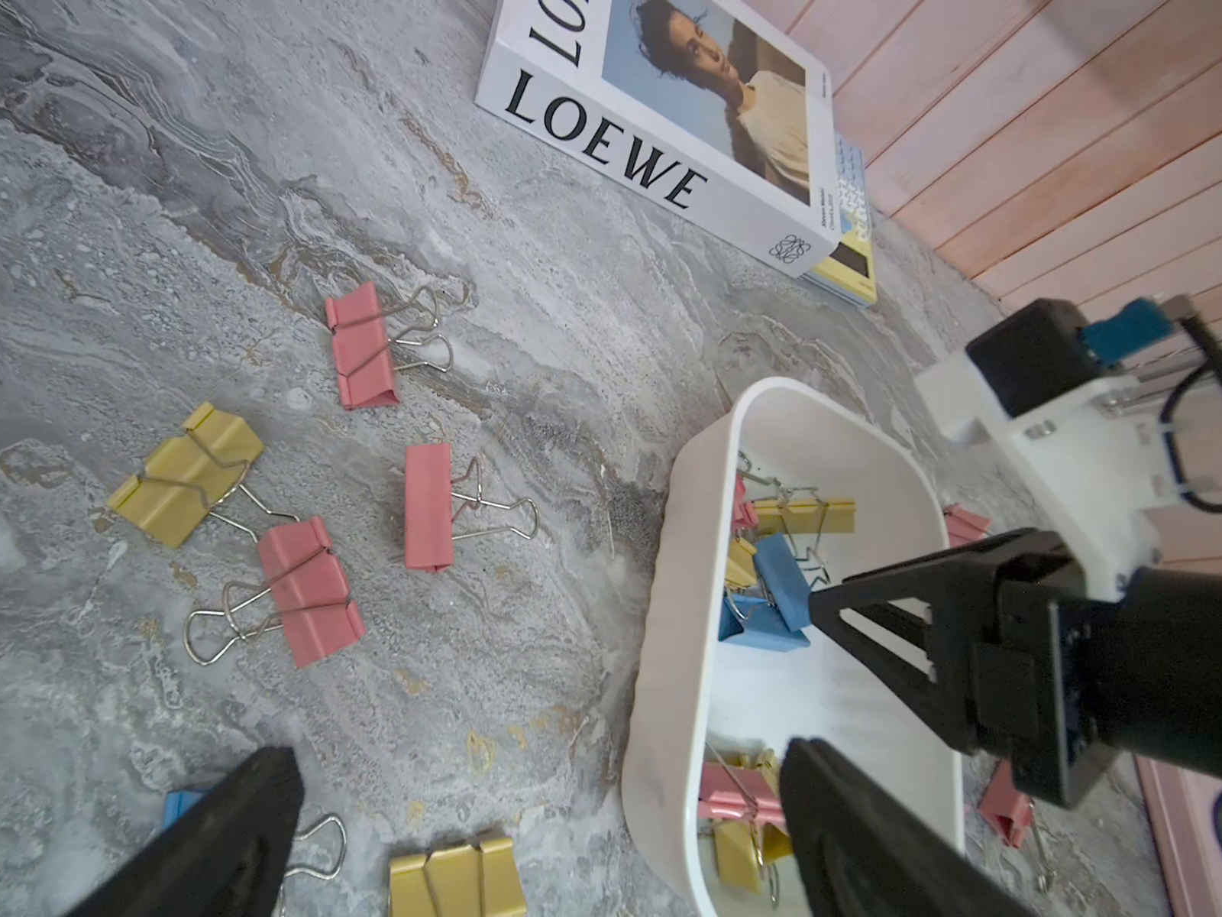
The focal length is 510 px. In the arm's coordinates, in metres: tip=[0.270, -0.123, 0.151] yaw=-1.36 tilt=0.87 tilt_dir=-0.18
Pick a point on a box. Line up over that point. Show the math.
Box: pixel (661, 635)
Going straight down, the gripper lands at: (402, 696)
Offset right in the image ≈ 0.113 m
Offset up in the image ≈ 0.024 m
Image right, in the arm's axes = (cos(yaw), sin(yaw)) = (cos(-1.36), sin(-1.36)) = (0.209, -0.978)
Image up, in the arm's axes = (-sin(yaw), cos(yaw)) = (0.978, 0.209)
Move = offset right × image right + offset up × image up = 0.113 × (0.209, -0.978) + 0.024 × (0.978, 0.209) = (0.047, -0.105) m
New position = tip + move = (0.270, -0.123) + (0.047, -0.105) = (0.317, -0.228) m
Distance to move = √(0.047² + (-0.105)²) = 0.115 m
Lined up to begin with (within 0.02 m)? 0.115 ≥ 0.02, so no
